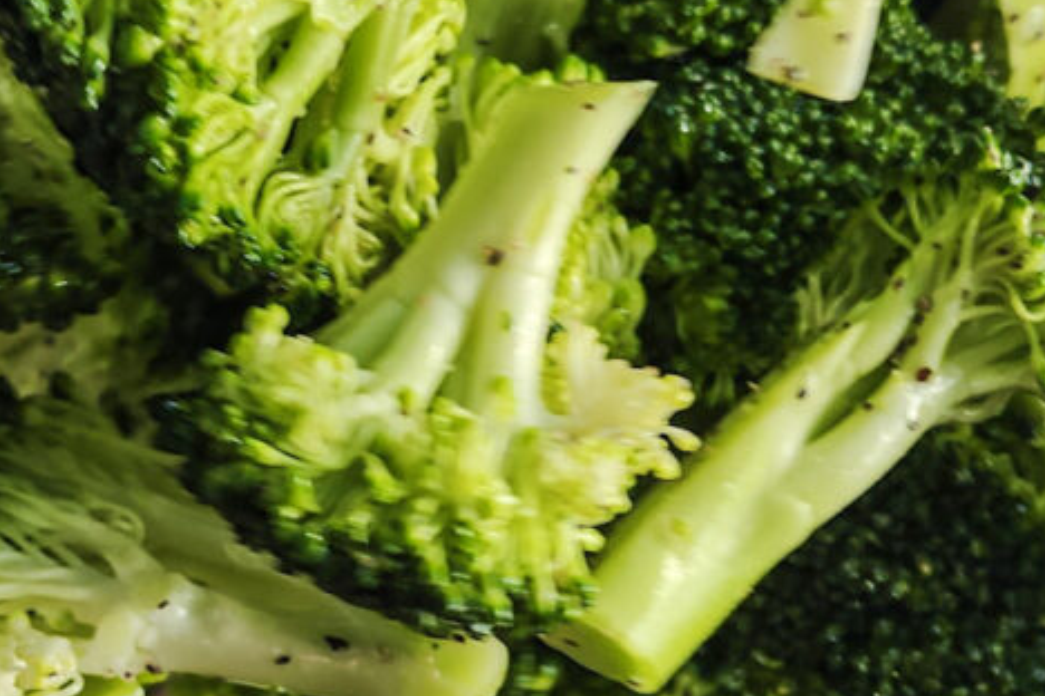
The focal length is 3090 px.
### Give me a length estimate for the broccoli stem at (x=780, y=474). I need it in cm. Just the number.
4.1

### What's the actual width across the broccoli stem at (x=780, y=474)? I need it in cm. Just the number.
1.1

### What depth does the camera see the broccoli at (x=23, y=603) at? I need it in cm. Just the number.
23.3

